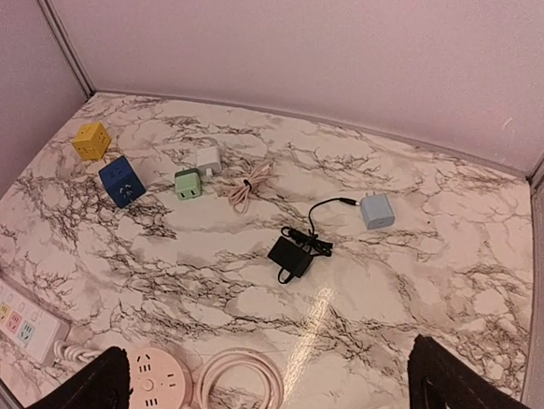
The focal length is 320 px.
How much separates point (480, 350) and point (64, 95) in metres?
1.148

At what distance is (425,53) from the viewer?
0.435 metres

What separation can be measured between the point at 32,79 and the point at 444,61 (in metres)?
0.986

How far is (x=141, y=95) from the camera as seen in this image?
774 mm

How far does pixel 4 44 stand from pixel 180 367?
0.877m

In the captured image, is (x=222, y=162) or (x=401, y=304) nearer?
(x=401, y=304)

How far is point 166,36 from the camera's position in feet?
2.020

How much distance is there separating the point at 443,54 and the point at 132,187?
56.6 centimetres

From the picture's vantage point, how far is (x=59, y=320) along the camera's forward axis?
1.292ft

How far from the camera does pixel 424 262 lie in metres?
0.419

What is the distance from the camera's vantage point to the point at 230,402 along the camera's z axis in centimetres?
34.1

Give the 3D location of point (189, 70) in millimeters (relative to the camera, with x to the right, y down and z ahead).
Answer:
(-184, -303, 671)

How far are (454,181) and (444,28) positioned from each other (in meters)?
0.253

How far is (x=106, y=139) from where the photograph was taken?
65.0cm

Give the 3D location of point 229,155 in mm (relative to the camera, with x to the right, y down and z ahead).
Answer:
(-79, -90, 586)

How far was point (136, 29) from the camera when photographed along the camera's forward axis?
0.622m

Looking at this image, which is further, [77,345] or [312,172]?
[312,172]

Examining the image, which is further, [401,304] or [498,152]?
[498,152]

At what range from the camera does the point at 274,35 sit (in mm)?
526

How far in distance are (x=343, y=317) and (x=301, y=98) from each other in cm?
42.2

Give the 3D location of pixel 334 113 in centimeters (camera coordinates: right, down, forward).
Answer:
(12.5, -18.0, 61.5)
